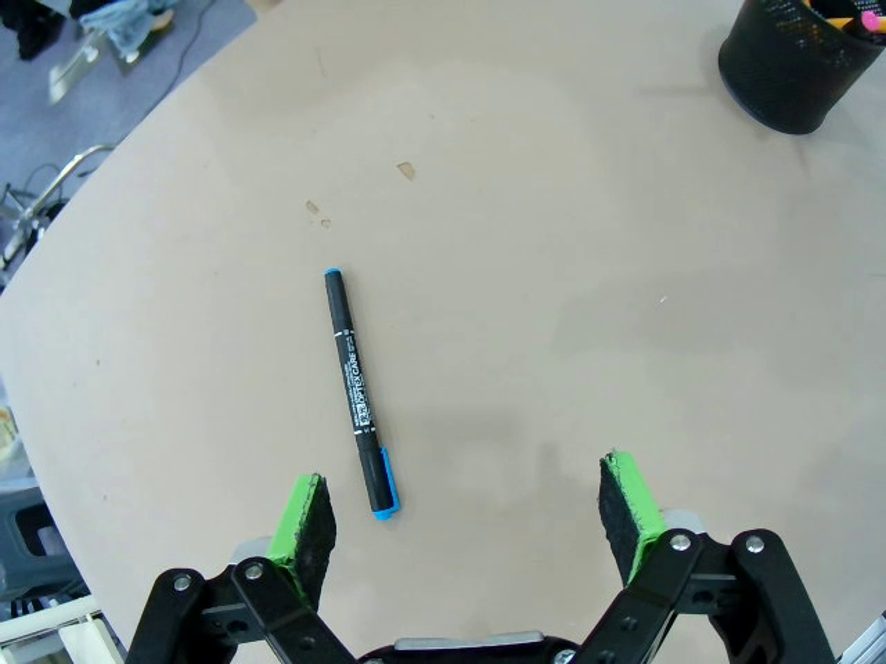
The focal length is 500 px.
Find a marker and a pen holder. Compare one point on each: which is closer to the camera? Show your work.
Marker: at (359, 396), depth ≈ 24.8 cm
Pen holder: at (802, 64), depth ≈ 17.2 cm
Compare the depths: 17.2 < 24.8
Answer: pen holder
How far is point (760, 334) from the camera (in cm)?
22.5
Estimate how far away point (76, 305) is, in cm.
30.1
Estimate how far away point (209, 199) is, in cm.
28.6
